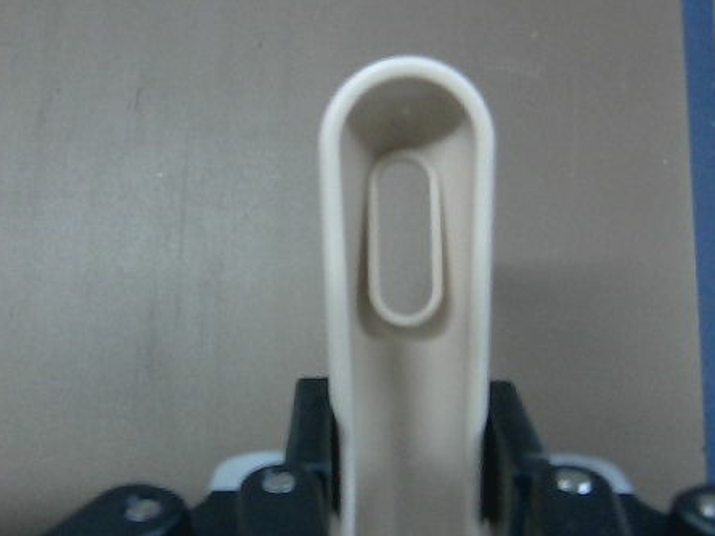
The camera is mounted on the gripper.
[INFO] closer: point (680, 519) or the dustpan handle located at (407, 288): Point (680, 519).
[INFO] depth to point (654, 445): 0.21 m.
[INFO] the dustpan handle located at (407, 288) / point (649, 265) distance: 0.07 m.
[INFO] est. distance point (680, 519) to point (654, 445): 0.12 m.
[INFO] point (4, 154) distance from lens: 0.24 m.
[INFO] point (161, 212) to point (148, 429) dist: 0.07 m.
